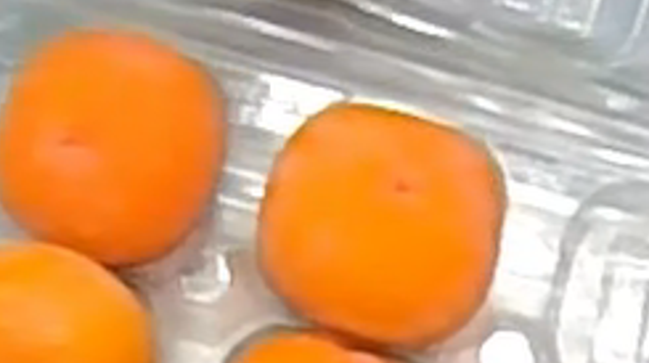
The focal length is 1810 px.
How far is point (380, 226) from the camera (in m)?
0.41
